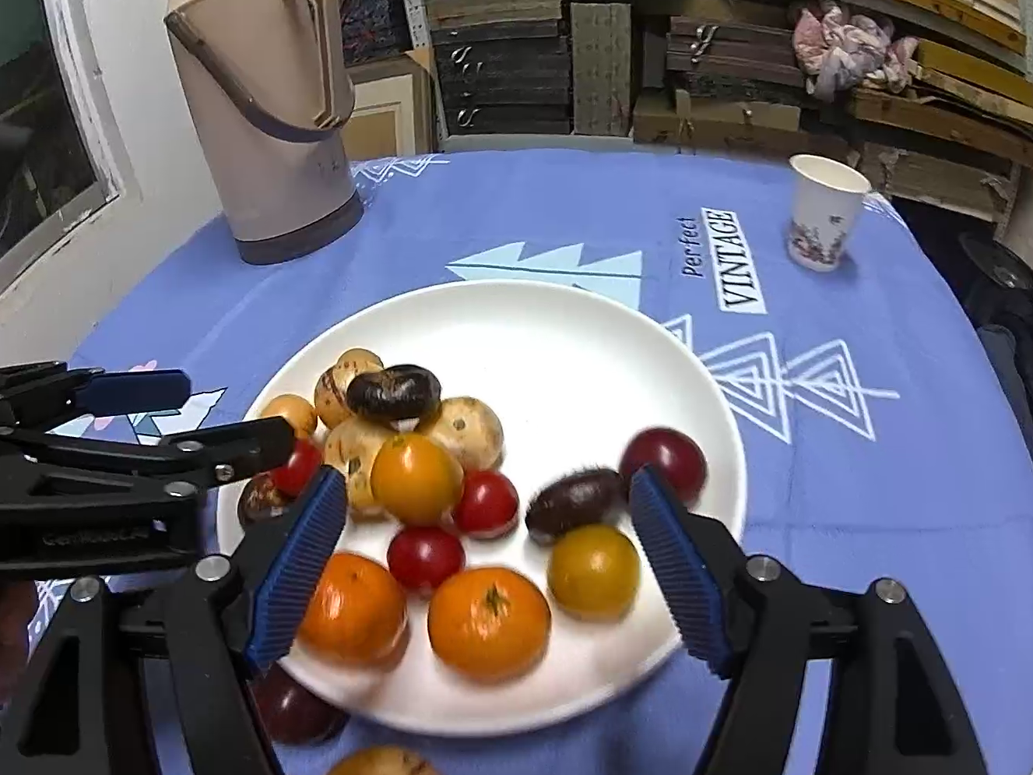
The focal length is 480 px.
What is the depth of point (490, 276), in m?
0.39
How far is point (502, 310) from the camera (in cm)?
30.8
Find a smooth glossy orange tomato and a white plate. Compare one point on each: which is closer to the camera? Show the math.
Smooth glossy orange tomato: pixel (418, 479), depth ≈ 17.8 cm
White plate: pixel (574, 370), depth ≈ 28.0 cm
Depths: 17.8 < 28.0
Answer: smooth glossy orange tomato
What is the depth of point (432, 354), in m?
0.30
